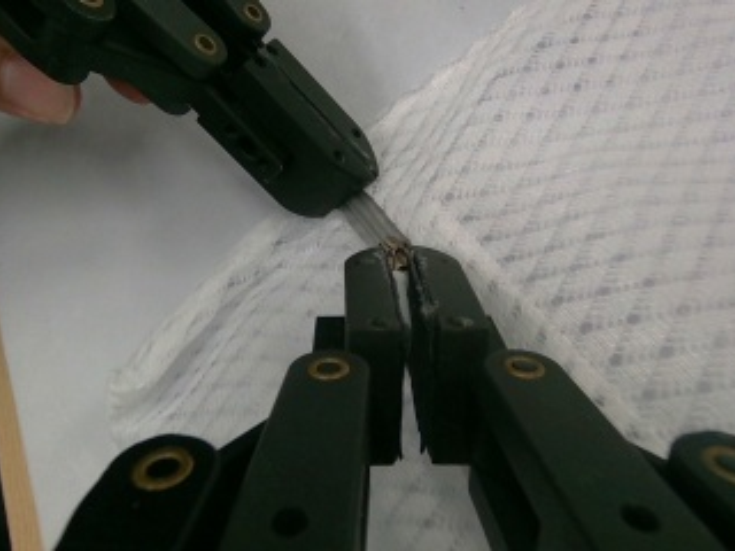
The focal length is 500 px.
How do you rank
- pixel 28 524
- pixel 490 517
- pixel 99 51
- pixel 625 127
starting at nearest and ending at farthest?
1. pixel 490 517
2. pixel 99 51
3. pixel 625 127
4. pixel 28 524

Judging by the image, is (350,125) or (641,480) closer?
(641,480)

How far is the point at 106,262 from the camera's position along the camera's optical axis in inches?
6.29

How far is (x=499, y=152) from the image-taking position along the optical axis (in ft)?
0.410

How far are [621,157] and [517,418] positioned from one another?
8.2 centimetres

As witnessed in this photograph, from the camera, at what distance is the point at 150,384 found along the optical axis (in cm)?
13.4

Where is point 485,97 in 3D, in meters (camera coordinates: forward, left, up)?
(0.131, -0.031, 0.047)

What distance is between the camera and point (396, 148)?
133mm

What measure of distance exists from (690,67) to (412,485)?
11.6 centimetres

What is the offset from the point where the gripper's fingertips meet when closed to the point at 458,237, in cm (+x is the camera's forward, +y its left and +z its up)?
(0.7, -1.2, 1.5)

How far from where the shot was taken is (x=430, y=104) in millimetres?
135

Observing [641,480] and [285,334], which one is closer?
[641,480]

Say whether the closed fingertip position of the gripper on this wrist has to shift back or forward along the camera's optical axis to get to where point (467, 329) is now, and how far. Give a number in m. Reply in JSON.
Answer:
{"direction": "back", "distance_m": 0.038}

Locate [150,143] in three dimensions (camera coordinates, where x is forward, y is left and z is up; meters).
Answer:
(0.173, 0.075, 0.046)

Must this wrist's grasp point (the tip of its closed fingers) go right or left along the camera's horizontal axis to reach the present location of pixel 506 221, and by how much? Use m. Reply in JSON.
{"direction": "right", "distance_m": 0.024}

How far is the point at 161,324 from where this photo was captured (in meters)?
0.143

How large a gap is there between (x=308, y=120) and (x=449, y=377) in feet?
0.221

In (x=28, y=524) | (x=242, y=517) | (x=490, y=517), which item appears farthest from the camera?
(x=28, y=524)

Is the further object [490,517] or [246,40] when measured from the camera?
[246,40]

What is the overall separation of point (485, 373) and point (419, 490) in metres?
0.035

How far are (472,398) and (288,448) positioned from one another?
33 mm

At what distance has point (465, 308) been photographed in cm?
7.9

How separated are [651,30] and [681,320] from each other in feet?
0.248

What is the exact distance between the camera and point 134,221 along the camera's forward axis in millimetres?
162

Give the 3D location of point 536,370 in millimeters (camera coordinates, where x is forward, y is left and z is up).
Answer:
(70, -24, -13)

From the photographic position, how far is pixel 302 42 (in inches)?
6.61

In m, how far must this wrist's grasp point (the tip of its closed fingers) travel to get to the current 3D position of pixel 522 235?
0.032
